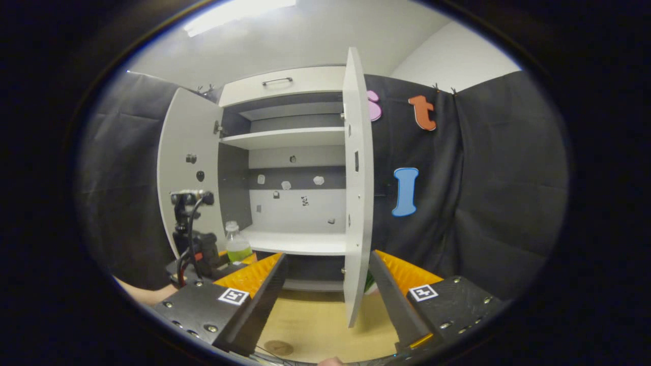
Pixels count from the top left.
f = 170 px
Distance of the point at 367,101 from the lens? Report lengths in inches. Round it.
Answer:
9
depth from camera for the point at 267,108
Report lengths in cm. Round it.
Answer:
60
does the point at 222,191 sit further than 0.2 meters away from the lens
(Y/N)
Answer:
Y.
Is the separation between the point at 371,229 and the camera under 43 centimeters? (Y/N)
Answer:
Y.
